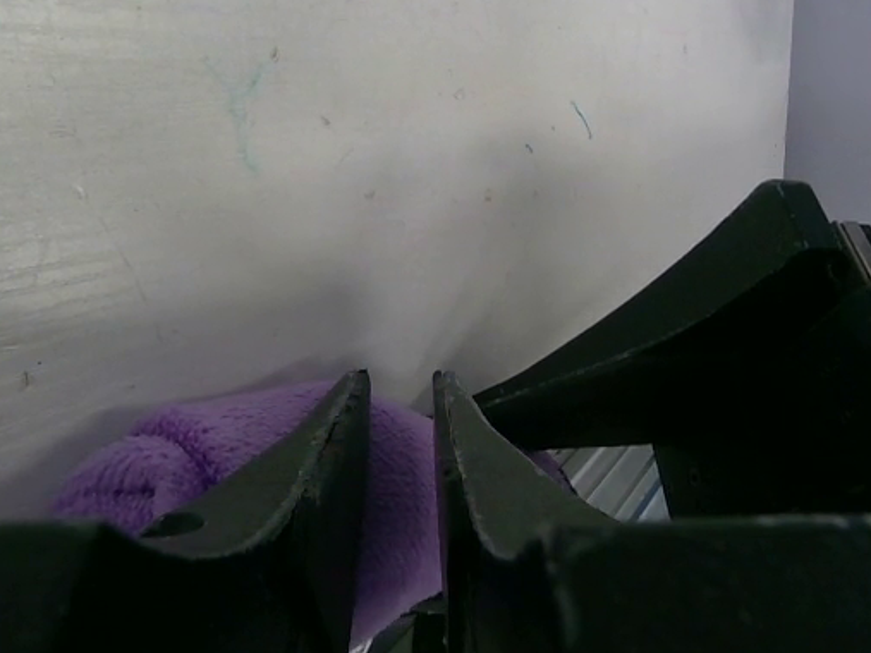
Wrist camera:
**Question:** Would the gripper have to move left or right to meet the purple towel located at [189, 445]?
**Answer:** Left!

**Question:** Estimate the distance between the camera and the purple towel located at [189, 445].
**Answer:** That's 0.123m.

